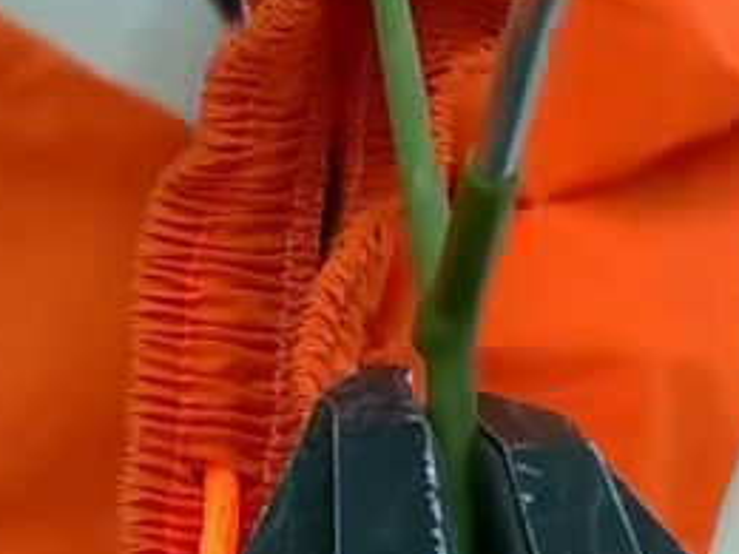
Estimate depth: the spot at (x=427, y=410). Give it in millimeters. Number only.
82
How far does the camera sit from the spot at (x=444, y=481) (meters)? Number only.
0.072
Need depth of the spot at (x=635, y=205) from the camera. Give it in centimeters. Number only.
24.6
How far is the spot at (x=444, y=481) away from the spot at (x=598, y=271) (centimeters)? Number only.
16.8
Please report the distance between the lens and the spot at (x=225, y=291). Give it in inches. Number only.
5.9
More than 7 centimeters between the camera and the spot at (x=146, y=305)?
yep
